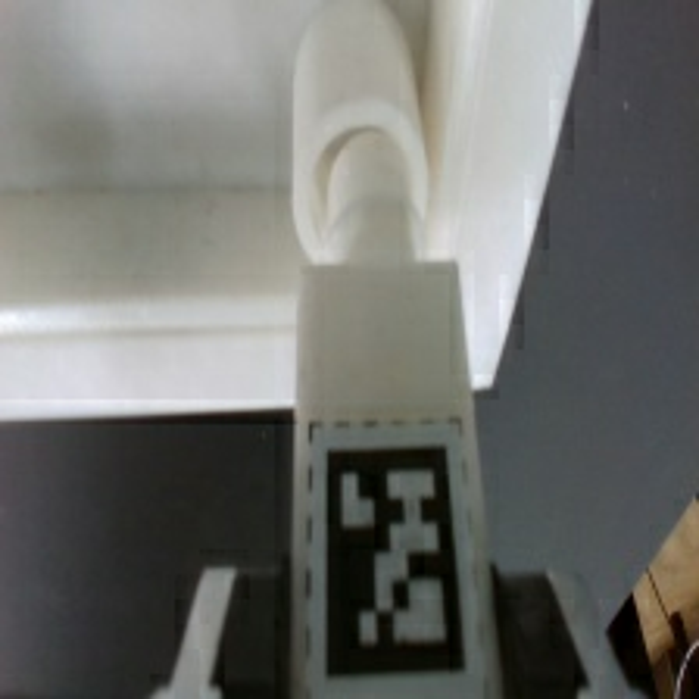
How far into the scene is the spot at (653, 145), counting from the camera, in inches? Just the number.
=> 6.1
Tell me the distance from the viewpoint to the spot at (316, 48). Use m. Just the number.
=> 0.123
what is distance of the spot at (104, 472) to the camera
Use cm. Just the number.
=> 21.8
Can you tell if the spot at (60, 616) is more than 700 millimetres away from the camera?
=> no
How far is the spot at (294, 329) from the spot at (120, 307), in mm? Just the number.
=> 47
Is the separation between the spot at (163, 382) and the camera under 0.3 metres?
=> yes
